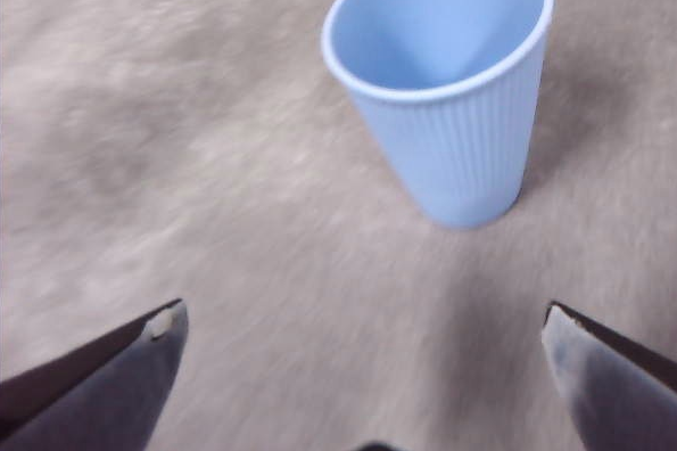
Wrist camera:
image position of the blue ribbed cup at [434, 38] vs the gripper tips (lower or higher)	higher
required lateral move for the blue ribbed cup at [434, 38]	right
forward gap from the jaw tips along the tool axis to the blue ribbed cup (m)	0.126
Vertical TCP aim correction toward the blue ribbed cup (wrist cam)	up
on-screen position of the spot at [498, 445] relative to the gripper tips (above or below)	below
